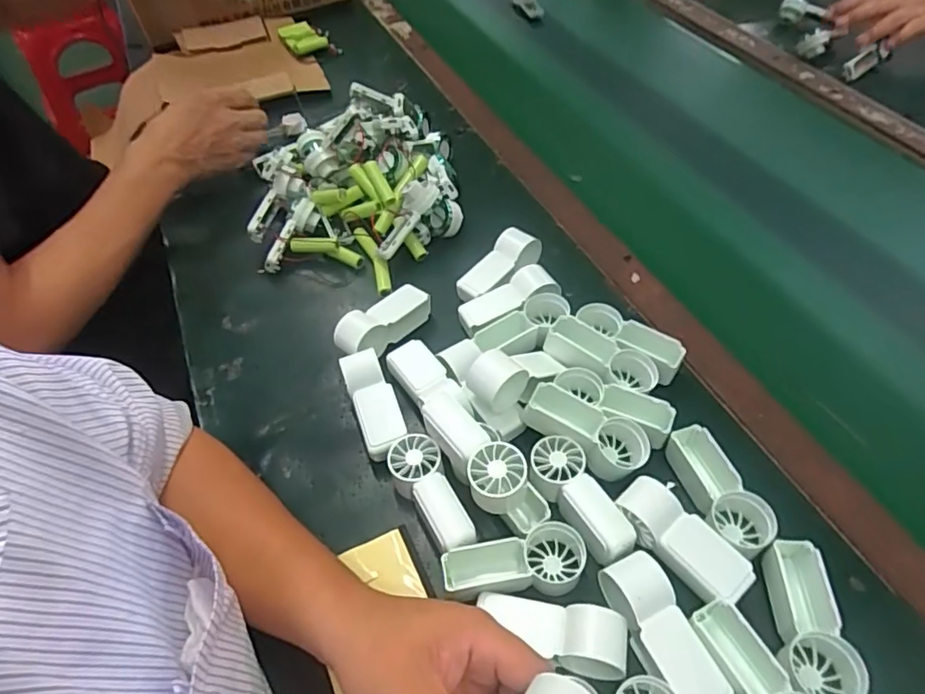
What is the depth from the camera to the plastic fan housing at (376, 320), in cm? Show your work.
Edges: (336, 347), (430, 300)
Physical span across the view ≈ 9.5 cm
Span in pixels = √((430 - 336)² + (347 - 300)²) = 105 px
Focal length ≈ 580 px
Distance from the camera = focal length × physical span / span in pixels = 580 × 9.5 / 105 = 52.5 cm
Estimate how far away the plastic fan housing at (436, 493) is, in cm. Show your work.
Edges: (404, 435), (455, 548)
Physical span across the view ≈ 9.0 cm
Span in pixels = √((455 - 404)² + (548 - 435)²) = 124 px
Distance from the camera = focal length × physical span / span in pixels = 580 × 9.0 / 124 = 42.1 cm
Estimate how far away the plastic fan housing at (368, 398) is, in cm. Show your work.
Edges: (351, 354), (385, 459)
Physical span across the view ≈ 8.9 cm
Span in pixels = √((385 - 351)² + (459 - 354)²) = 110 px
Distance from the camera = focal length × physical span / span in pixels = 580 × 8.9 / 110 = 46.9 cm
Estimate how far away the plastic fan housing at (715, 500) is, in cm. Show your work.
Edges: (672, 431), (766, 547)
Physical span across the view ≈ 10.6 cm
Span in pixels = √((766 - 672)² + (547 - 431)²) = 149 px
Distance from the camera = focal length × physical span / span in pixels = 580 × 10.6 / 149 = 41.3 cm
